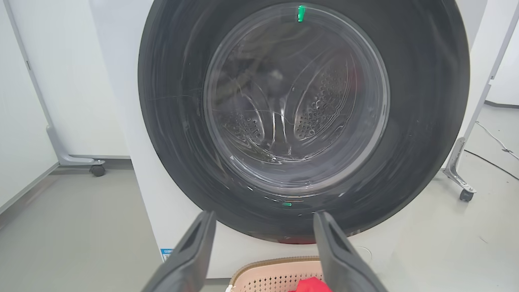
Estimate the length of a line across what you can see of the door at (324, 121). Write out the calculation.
Real size ≈ 45.9 cm
Endpoints: (144, 121), (462, 121)
Size in the image = 462 - 144 = 318 px
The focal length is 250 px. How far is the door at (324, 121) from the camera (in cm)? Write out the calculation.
Depth = focal length · real size / size in the image = 250 · 45.9 / 318 = 36.1 cm
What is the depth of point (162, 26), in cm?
32.6
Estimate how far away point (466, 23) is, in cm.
35.3
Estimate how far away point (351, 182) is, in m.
0.449
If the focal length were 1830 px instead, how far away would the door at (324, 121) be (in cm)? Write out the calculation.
Depth = focal length · real size / size in the image = 1830 · 45.9 / 318 = 264.1 cm
